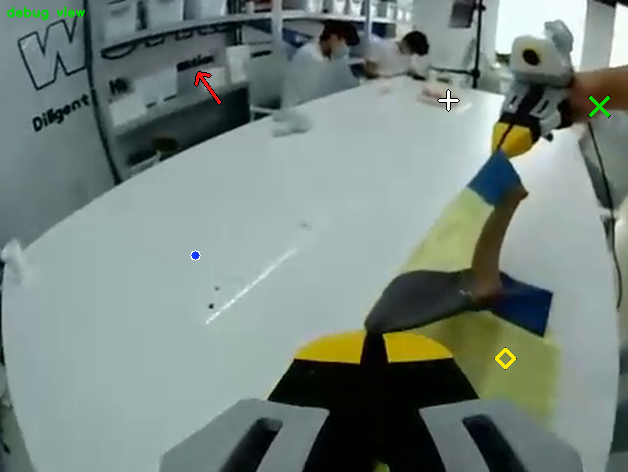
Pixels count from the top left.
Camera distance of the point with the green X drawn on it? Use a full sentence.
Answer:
Seen from the camera, the point with the green X drawn on it lies at a depth of 0.203 m.
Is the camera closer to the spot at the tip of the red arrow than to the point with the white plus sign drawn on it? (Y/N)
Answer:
N
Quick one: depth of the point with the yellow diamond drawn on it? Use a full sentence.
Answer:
The scene depth at the point with the yellow diamond drawn on it is 0.292 m.
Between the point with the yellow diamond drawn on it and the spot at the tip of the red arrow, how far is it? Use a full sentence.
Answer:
The segment joining the spot at the tip of the red arrow and the point with the yellow diamond drawn on it has a length of 2.371 m.
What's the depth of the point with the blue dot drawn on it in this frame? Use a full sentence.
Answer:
The distance from the camera to the point with the blue dot drawn on it is 0.498 m.
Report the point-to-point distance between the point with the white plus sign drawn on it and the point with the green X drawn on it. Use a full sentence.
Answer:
The point with the white plus sign drawn on it and the point with the green X drawn on it sit about 1.113 m from each other.
